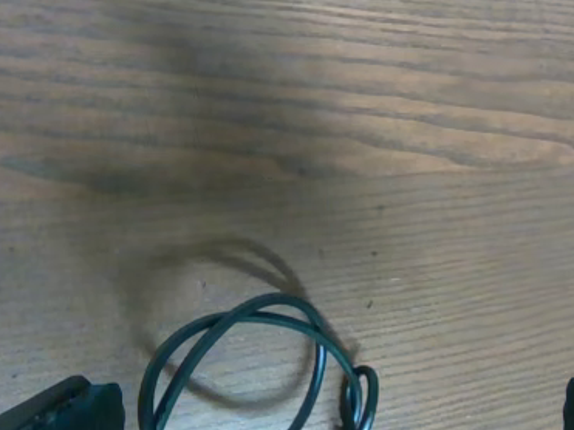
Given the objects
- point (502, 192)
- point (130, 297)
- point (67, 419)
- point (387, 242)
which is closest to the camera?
point (67, 419)

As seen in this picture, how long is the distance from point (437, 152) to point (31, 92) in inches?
7.40

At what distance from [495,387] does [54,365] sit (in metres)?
0.197

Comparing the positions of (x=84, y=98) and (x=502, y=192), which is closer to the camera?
(x=84, y=98)

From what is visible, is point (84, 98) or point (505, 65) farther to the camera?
point (505, 65)

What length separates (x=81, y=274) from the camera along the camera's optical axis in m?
0.209

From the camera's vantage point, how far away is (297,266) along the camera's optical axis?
0.752 ft

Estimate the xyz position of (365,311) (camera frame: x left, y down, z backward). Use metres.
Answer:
(-0.037, 0.045, -0.231)

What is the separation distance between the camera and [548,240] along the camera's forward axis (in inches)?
10.33

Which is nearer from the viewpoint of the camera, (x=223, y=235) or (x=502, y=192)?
(x=223, y=235)

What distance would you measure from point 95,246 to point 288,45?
0.130 m

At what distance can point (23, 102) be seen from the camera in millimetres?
219

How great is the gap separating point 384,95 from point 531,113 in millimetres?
93

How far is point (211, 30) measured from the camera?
24.5 centimetres

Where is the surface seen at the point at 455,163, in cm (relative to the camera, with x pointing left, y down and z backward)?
(-9.0, -2.8, -25.9)

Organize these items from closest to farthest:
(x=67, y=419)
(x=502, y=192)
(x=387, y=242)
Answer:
(x=67, y=419)
(x=387, y=242)
(x=502, y=192)

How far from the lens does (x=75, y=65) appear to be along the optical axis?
0.746 ft

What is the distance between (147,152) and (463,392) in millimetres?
183

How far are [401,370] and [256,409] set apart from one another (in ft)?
0.226

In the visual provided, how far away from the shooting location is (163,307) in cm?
21.3

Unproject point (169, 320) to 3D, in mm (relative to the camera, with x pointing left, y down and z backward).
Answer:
(48, 44, -212)

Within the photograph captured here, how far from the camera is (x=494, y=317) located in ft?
0.804

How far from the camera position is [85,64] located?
0.749 ft
